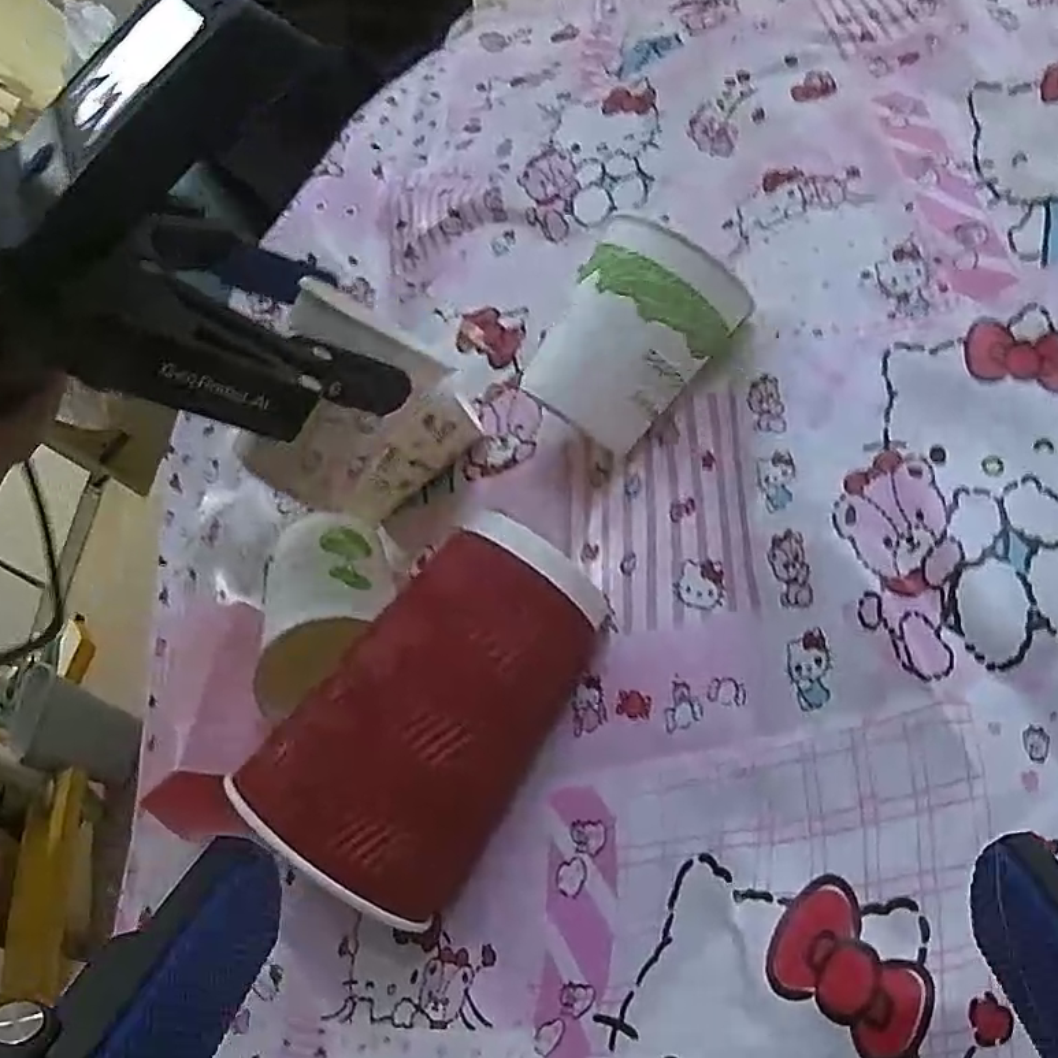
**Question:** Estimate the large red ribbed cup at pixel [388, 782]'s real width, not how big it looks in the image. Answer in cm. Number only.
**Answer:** 7.3

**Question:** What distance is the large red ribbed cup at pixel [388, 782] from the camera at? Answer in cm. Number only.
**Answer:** 24.8

